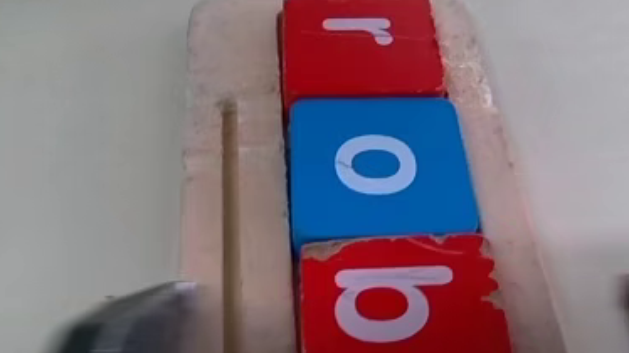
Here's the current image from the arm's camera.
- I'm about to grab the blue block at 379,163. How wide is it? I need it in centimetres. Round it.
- About 3 centimeters.
